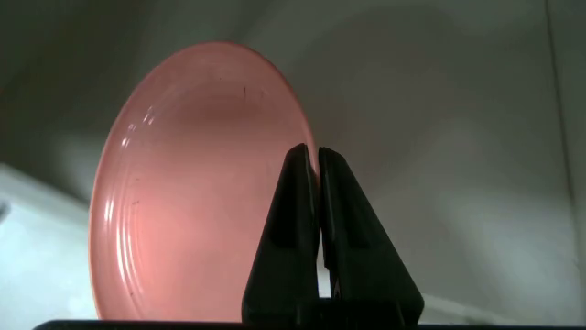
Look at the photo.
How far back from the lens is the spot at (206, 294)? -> 0.161 m.
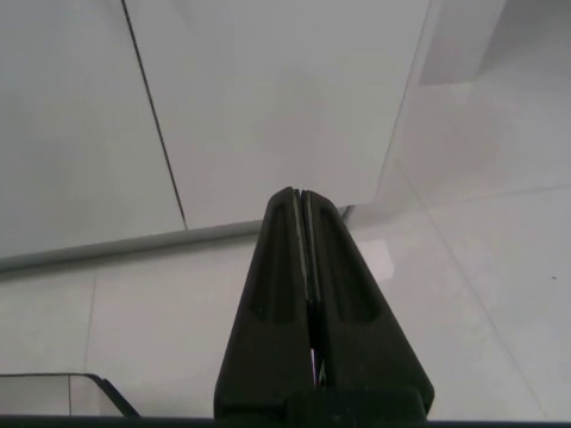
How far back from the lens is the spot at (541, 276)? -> 0.876 m.
